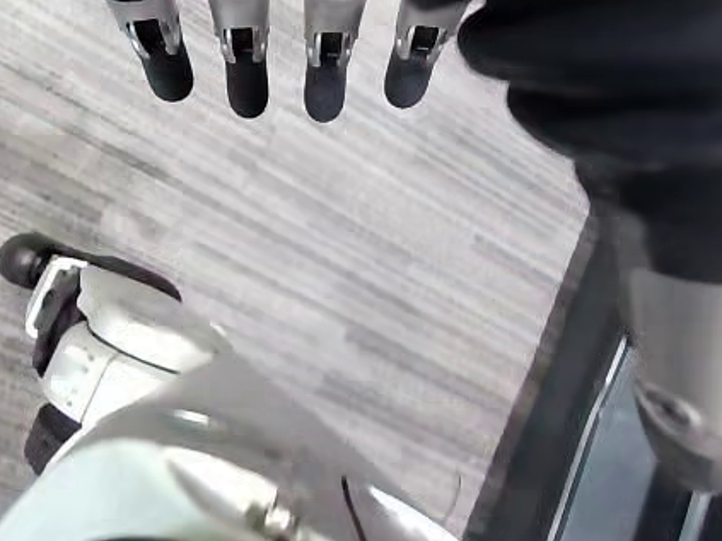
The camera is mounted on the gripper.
The spot at pixel (627, 43) is at a depth of 5.7 cm.
The scene depth at the spot at pixel (91, 43) is 51.9 cm.
Of the spot at pixel (23, 246) and the spot at pixel (519, 494), the one with the larger depth is the spot at pixel (519, 494).
The camera sees the spot at pixel (536, 388) at a depth of 75.1 cm.
